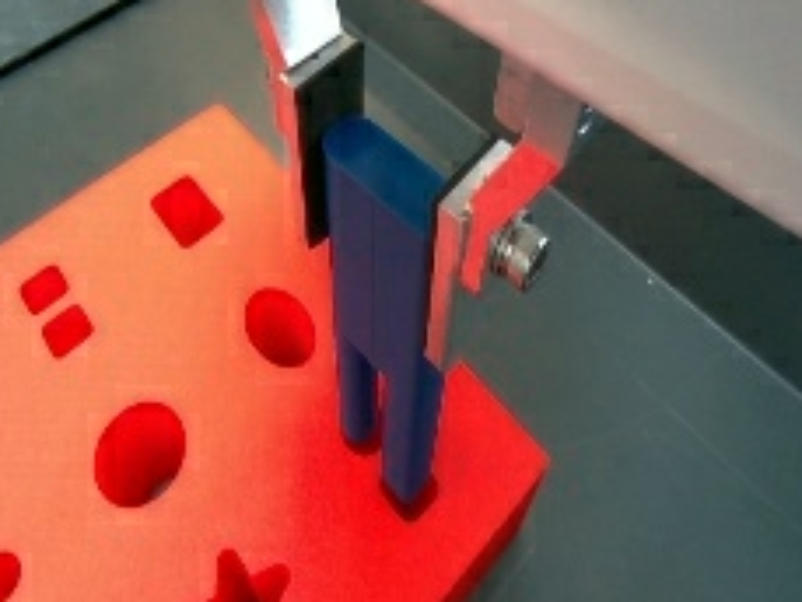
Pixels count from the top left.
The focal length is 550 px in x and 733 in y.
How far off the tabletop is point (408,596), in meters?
0.050 m
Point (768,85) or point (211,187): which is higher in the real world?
Point (768,85)
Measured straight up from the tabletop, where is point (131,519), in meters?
0.050 m
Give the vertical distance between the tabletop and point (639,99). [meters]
0.197 m
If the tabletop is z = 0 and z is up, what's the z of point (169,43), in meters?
0.000 m
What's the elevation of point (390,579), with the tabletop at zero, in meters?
0.050 m
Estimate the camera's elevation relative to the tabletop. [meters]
0.239 m
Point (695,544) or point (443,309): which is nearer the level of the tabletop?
Point (695,544)
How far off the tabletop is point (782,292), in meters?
0.032 m
